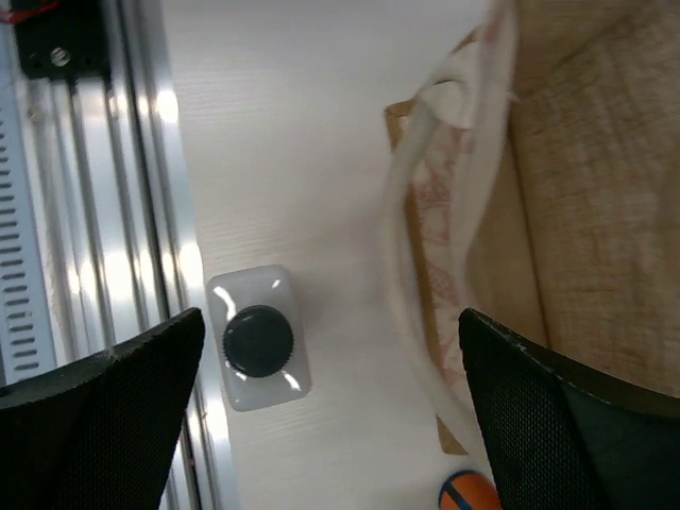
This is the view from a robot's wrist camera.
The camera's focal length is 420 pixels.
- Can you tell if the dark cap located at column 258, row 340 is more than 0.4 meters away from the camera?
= no
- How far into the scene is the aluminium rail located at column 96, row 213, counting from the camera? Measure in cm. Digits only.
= 35.9
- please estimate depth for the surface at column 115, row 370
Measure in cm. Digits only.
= 9.0
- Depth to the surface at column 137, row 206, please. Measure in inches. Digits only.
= 14.4
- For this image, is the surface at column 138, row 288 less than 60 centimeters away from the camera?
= yes
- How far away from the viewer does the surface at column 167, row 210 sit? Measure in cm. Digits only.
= 36.9
